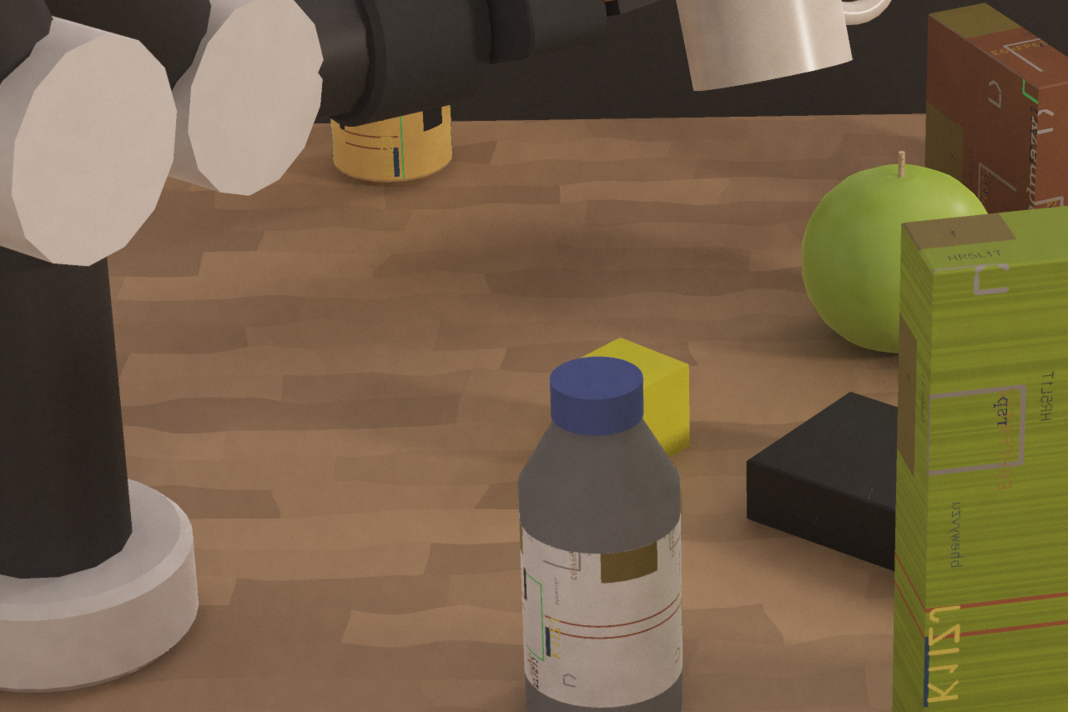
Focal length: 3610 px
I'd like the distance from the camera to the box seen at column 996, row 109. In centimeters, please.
151.8 cm
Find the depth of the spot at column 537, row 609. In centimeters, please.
117.8 cm
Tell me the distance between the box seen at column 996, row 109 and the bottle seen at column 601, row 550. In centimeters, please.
43.5 cm
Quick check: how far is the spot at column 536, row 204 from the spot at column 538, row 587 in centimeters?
42.1 cm
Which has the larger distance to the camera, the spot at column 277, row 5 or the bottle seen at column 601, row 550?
the spot at column 277, row 5
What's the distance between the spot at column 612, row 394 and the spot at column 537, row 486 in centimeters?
4.1 cm
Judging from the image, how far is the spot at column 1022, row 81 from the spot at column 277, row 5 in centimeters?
33.4 cm
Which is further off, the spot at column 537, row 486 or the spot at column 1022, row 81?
the spot at column 1022, row 81
